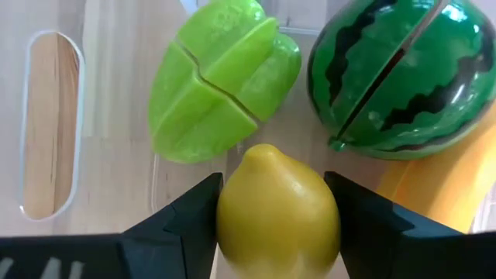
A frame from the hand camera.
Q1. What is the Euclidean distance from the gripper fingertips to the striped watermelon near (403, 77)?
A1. It's 6.2 centimetres.

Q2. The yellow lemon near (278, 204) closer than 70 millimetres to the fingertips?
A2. yes

